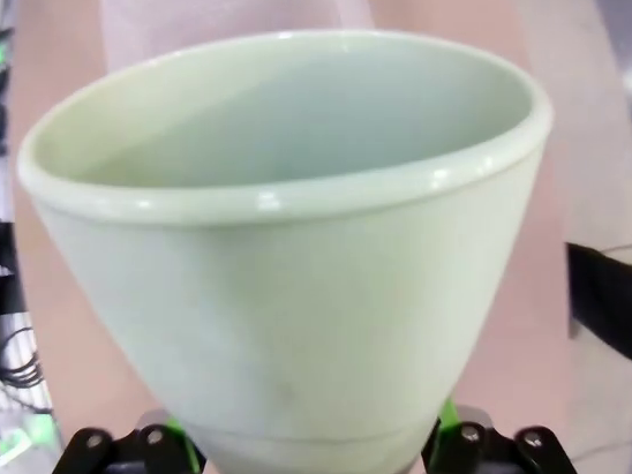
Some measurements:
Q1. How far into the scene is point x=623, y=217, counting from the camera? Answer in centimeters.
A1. 125.9

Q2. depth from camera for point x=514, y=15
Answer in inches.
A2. 15.1

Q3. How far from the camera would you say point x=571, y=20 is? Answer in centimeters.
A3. 123.3

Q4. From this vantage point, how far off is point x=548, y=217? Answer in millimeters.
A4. 392

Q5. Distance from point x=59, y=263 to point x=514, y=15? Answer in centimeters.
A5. 56.4

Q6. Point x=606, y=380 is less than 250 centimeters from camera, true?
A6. yes

